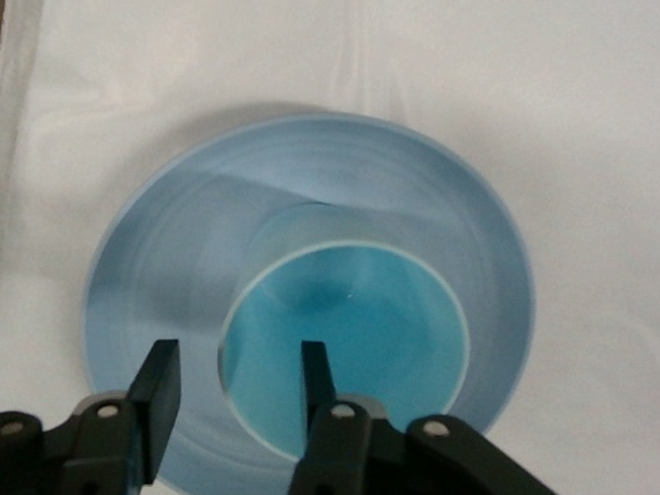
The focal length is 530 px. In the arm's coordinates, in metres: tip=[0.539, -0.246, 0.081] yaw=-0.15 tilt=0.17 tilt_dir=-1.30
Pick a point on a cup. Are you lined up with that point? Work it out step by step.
Cup: pixel (325, 277)
Going straight down, the gripper lands at: (237, 390)
Offset right in the picture ≈ 0.039 m
Offset up in the picture ≈ 0.007 m
Picture right, in the arm's axes = (cos(yaw), sin(yaw)) = (cos(-0.15), sin(-0.15)) = (0.989, -0.149)
Picture up, in the arm's axes = (-sin(yaw), cos(yaw)) = (0.149, 0.989)
Move = offset right × picture right + offset up × picture up = 0.039 × (0.989, -0.149) + 0.007 × (0.149, 0.989) = (0.040, 0.001) m
Goal = tip + move = (0.539, -0.246) + (0.040, 0.001) = (0.579, -0.245) m
Distance to move = √(0.040² + 0.001²) = 0.040 m
Lined up (within 0.02 m)? 0.040 ≥ 0.02, so no
